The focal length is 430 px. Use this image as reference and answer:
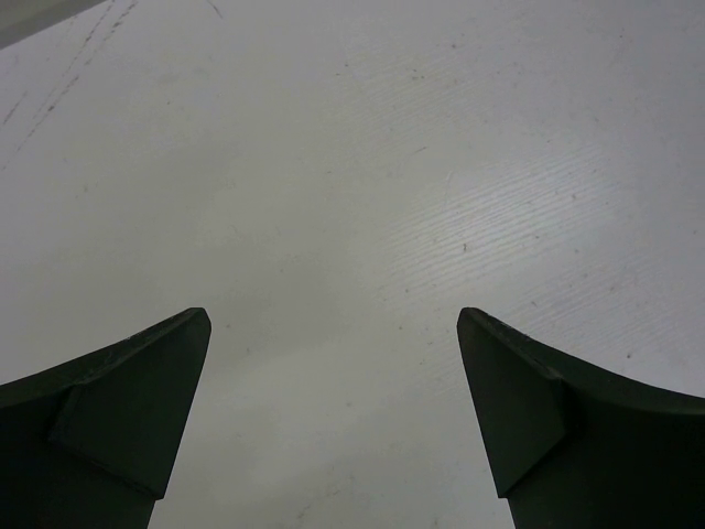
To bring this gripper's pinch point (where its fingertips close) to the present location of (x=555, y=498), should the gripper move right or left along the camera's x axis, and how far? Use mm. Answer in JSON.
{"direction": "right", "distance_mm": 46}

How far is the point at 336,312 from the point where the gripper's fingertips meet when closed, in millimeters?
177

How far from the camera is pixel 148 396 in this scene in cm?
10.7

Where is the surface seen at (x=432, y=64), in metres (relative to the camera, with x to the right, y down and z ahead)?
(0.074, -0.172, 0.357)

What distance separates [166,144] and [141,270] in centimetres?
11.0

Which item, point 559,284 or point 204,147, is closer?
point 559,284

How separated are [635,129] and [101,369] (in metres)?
0.39

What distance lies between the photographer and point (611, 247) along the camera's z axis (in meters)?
0.32

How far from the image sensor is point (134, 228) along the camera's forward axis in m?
0.36

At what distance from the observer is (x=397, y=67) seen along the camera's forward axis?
0.36m

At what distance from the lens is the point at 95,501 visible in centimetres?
8.5

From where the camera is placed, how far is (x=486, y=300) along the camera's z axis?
317mm

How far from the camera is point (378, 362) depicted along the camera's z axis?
0.32 metres

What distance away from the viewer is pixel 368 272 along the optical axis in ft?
1.08

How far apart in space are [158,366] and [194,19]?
1.264 feet

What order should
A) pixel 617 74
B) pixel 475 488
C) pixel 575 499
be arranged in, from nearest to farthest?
1. pixel 575 499
2. pixel 475 488
3. pixel 617 74

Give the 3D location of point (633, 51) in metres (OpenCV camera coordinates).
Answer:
(0.233, -0.177, 0.342)

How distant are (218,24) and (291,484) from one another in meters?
0.39

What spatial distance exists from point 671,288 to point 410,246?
0.19 meters

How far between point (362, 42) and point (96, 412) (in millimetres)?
366

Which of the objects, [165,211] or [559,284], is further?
[165,211]

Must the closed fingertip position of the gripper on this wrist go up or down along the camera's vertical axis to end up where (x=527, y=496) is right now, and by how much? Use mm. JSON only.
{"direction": "down", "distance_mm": 34}

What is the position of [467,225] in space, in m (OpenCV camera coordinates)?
(0.094, -0.035, 0.329)

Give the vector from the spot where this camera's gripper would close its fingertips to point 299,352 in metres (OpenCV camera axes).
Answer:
(-0.029, 0.045, 0.174)

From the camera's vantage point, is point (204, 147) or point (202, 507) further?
point (204, 147)

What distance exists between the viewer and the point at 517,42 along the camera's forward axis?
0.35 meters

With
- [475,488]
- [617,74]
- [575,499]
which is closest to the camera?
[575,499]
